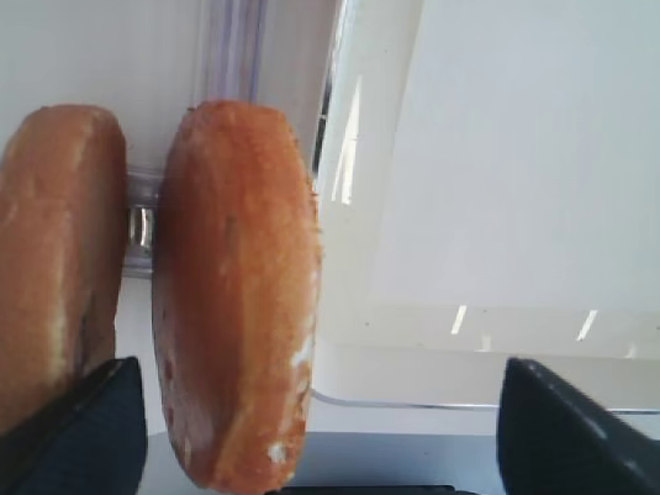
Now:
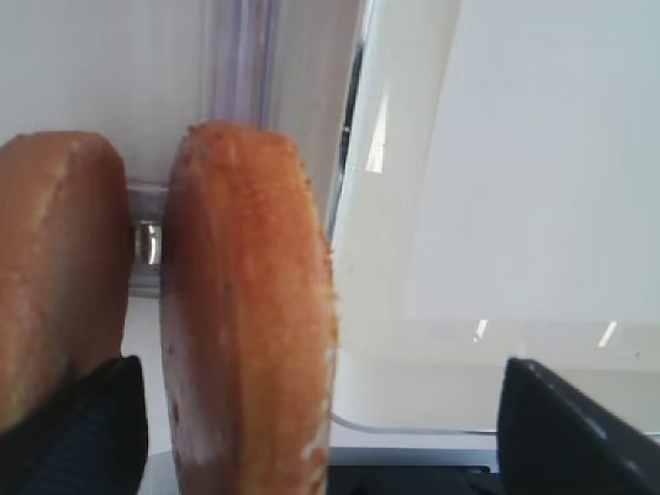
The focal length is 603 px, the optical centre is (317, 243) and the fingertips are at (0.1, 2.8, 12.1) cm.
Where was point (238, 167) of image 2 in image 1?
[238, 127]
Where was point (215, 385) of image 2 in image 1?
[216, 313]
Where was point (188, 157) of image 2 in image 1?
[189, 131]
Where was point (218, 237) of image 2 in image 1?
[221, 184]
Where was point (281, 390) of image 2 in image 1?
[275, 302]
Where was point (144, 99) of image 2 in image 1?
[143, 94]
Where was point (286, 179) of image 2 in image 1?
[278, 138]
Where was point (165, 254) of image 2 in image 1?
[158, 234]
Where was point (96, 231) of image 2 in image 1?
[109, 194]
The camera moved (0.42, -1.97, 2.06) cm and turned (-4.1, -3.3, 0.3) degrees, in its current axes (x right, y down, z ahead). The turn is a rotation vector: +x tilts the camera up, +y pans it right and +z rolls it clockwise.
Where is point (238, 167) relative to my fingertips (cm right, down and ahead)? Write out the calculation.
Match in image 1: (238, 127)
Lens distortion: small
Corrected for the turn = (238, 127) rotated by (4.1, 3.3, -0.3) degrees = (271, 83)
Shift in y = 83 - 167 = -84 px
Pixels from centre = 83 - 243 = -160 px
Depth = (focal length * move down - pixels from centre * move ahead) / shift = (603 * (-1.97) - (-160) * 2.06) / (-84) = (-1187.91 - (-329.6)) / (-84) = -858.31 / (-84) = 10.2 cm
Right of the camera = (x - centre x) * depth / focal length = (238 - 317) * 10.2 / 603 = -1.3 cm
Down from the camera = (y - centre y) * depth / focal length = (167 - 243) * 10.2 / 603 = -1.3 cm
Offset = (right, down, depth) - fingertips = (-1.3, -1.3, 10.2) - (0.1, 2.8, 12.1) = (-1.4, -4.1, -1.9) cm
Between the fingers? no
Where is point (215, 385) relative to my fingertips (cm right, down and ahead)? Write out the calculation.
Match in image 1: (216, 313)
Lens distortion: small
Corrected for the turn = (216, 313) rotated by (4.1, 3.3, -0.3) degrees = (252, 270)
Shift in y = 270 - 385 = -115 px
Pixels from centre = 270 - 243 = 27 px
Depth = (focal length * move down - pixels from centre * move ahead) / shift = (603 * (-1.97) - 27 * 2.06) / (-115) = (-1187.91 - 55.62) / (-115) = -1243.53 / (-115) = 10.8 cm
Right of the camera = (x - centre x) * depth / focal length = (215 - 317) * 10.8 / 603 = -1.8 cm
Down from the camera = (y - centre y) * depth / focal length = (385 - 243) * 10.8 / 603 = 2.5 cm
Offset = (right, down, depth) - fingertips = (-1.8, 2.5, 10.8) - (0.1, 2.8, 12.1) = (-1.9, -0.3, -1.3) cm
Between the fingers? yes
